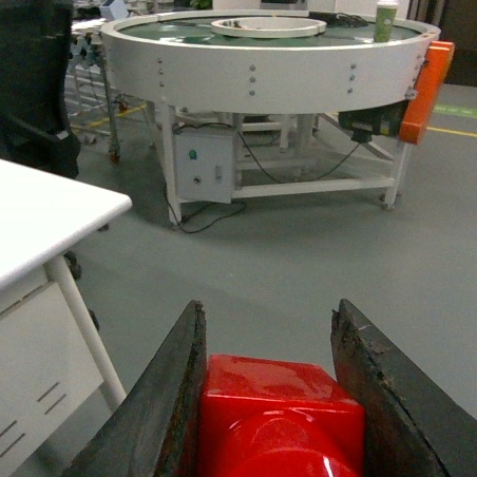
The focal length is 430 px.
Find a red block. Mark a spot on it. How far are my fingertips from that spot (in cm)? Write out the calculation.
Where the fingertips would meet: pixel (263, 329), depth ~ 10.1 cm
Red block: pixel (278, 407), depth ~ 7.5 cm
Ahead = object depth - fingertip depth = 7.5 - 10.1 = -2.6 cm
Right of the fingertips ~ 0.0 cm
Down from the fingertips ~ 0.8 cm
Total distance = sqrt(ahead**2 + right**2 + down**2) = sqrt((-2.6)**2 + 0.0**2 + 0.8**2) = 2.7 cm
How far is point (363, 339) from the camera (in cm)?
8.3
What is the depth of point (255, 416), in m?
0.075
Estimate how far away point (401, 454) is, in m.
0.069
